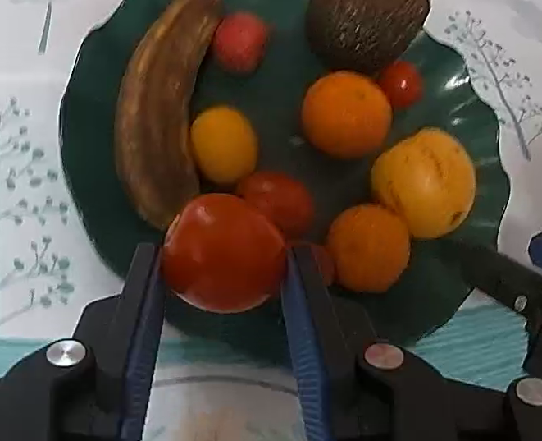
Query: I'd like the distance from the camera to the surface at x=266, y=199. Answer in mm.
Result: Roughly 222 mm.
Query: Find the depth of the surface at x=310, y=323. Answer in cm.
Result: Roughly 8.9 cm.
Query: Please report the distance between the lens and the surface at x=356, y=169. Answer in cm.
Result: It's about 26.8 cm away.
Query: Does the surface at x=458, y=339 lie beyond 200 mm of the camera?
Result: yes
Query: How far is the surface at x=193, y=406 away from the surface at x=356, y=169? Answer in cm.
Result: They're about 14.6 cm apart.
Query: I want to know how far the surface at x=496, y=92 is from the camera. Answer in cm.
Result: Close to 32.9 cm.
